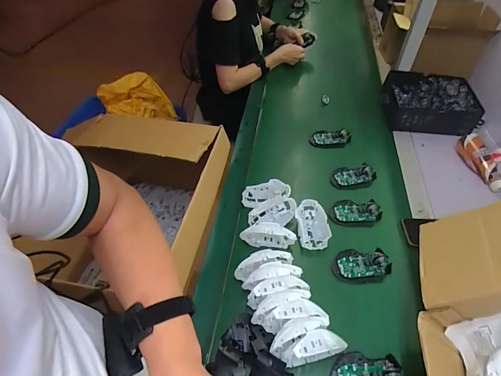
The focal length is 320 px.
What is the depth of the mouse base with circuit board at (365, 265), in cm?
65.9
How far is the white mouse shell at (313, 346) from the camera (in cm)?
52.8
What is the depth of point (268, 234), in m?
0.667
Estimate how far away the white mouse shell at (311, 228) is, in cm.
71.0
